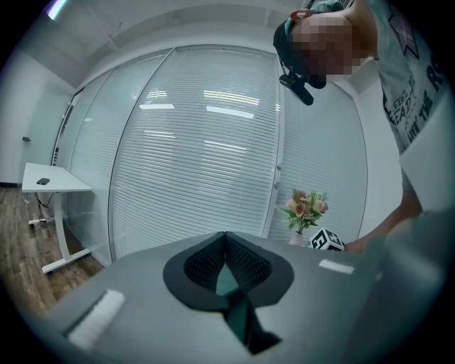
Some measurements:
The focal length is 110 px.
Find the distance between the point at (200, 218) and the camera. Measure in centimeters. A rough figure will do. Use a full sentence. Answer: The point at (200, 218) appears at a camera distance of 58 cm.
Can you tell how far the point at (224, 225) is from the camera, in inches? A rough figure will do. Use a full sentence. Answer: Seen from the camera, the point at (224, 225) lies at a depth of 23 in.
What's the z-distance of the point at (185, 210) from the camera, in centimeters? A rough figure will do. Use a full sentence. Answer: Along the camera's viewing axis, the point at (185, 210) is 58 cm out.
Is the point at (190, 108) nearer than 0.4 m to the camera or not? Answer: no
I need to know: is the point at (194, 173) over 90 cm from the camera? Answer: no
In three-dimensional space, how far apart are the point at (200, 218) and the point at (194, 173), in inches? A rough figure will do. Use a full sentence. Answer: The actual distance between the point at (200, 218) and the point at (194, 173) is close to 10 in.
